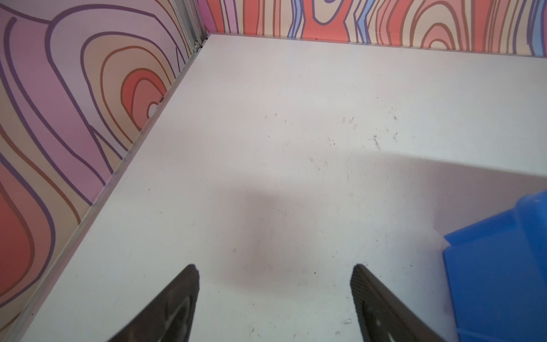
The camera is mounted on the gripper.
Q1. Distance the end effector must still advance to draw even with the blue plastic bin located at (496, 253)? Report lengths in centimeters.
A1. 2.4

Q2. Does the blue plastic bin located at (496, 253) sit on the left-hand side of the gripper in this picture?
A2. no

